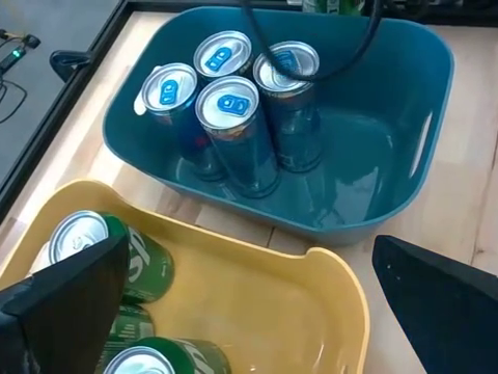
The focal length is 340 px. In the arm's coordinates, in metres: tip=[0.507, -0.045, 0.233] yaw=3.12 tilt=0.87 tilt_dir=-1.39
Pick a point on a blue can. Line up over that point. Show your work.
Blue can: pixel (170, 88)
Spot straight below the gripper: (293, 327)
Offset right in the picture: about -0.079 m
Offset up in the picture: about 0.179 m
Picture right, in the arm's axes = (cos(yaw), sin(yaw)) = (cos(3.12), sin(3.12)) = (-1.000, 0.022)
Picture up, in the arm's axes = (-sin(yaw), cos(yaw)) = (-0.022, -1.000)
Move = offset right * picture right + offset up * picture up = -0.079 * (-1.000, 0.022) + 0.179 * (-0.022, -1.000) = (0.075, -0.181) m
New position = tip + move = (0.507, -0.045) + (0.075, -0.181) = (0.582, -0.226) m
Length of the move = sqrt(0.075^2 + (-0.181)^2) = 0.196 m
Already lined up (within 0.02 m)? 0.196 >= 0.02, so no
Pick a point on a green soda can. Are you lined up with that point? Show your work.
Green soda can: pixel (159, 354)
Spot straight below the gripper: (293, 327)
Offset right in the picture: about -0.079 m
Offset up in the picture: about -0.026 m
Picture right, in the arm's axes = (cos(yaw), sin(yaw)) = (cos(3.12), sin(3.12)) = (-1.000, 0.022)
Picture up, in the arm's axes = (-sin(yaw), cos(yaw)) = (-0.022, -1.000)
Move = offset right * picture right + offset up * picture up = -0.079 * (-1.000, 0.022) + (-0.026) * (-0.022, -1.000) = (0.080, 0.024) m
New position = tip + move = (0.507, -0.045) + (0.080, 0.024) = (0.587, -0.021) m
Length of the move = sqrt(0.080^2 + 0.024^2) = 0.084 m
Lined up (within 0.02 m)? 0.084 >= 0.02, so no
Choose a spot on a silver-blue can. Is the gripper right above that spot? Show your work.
Silver-blue can: pixel (227, 108)
Spot straight below the gripper: (293, 327)
Offset right in the picture: about -0.029 m
Offset up in the picture: about 0.147 m
Picture right, in the arm's axes = (cos(yaw), sin(yaw)) = (cos(3.12), sin(3.12)) = (-1.000, 0.022)
Picture up, in the arm's axes = (-sin(yaw), cos(yaw)) = (-0.022, -1.000)
Move = offset right * picture right + offset up * picture up = -0.029 * (-1.000, 0.022) + 0.147 * (-0.022, -1.000) = (0.026, -0.148) m
New position = tip + move = (0.507, -0.045) + (0.026, -0.148) = (0.533, -0.193) m
Length of the move = sqrt(0.026^2 + (-0.148)^2) = 0.150 m
Lined up (within 0.02 m)? 0.150 >= 0.02, so no
